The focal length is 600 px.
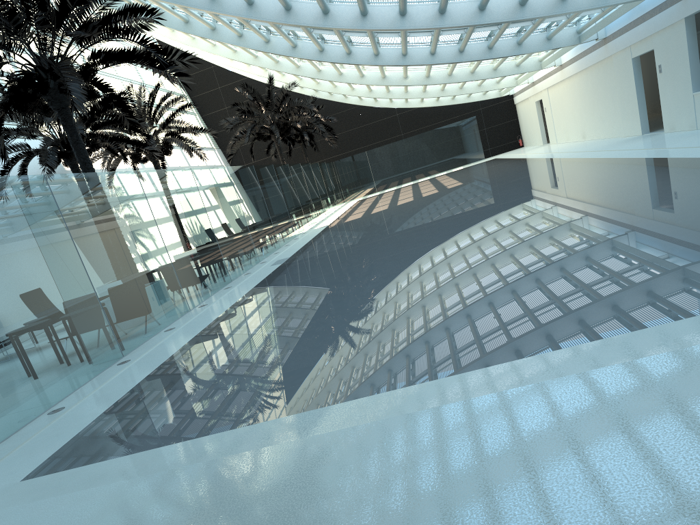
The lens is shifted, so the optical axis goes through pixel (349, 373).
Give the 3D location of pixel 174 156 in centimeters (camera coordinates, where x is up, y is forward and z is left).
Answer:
(1148, 3150, 927)

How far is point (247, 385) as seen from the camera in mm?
5555

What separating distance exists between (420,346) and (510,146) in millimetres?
37398

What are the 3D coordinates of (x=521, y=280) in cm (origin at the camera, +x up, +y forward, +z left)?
(96, 619, -178)

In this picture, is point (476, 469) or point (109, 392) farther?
point (109, 392)

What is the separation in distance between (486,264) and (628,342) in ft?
12.5

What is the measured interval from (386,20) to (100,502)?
1472cm

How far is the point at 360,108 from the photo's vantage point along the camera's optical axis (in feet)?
126

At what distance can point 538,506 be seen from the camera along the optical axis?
2437 mm

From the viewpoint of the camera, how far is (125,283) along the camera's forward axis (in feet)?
30.4

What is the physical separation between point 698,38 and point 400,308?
1510 centimetres

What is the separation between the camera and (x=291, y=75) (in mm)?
31995

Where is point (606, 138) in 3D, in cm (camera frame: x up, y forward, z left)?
(877, 2225, -958)

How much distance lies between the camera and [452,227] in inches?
461

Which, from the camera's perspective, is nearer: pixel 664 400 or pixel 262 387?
pixel 664 400

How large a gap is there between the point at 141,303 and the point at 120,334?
0.98 m

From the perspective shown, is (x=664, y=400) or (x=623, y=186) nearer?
(x=664, y=400)

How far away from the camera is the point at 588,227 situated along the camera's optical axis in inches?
304

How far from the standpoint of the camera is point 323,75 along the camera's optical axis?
86.4 feet

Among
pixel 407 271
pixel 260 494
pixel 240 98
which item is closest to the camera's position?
pixel 260 494

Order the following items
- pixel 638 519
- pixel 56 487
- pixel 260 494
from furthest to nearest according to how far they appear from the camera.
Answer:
pixel 56 487 → pixel 260 494 → pixel 638 519

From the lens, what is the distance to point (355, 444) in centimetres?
352

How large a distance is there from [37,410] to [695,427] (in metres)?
6.49
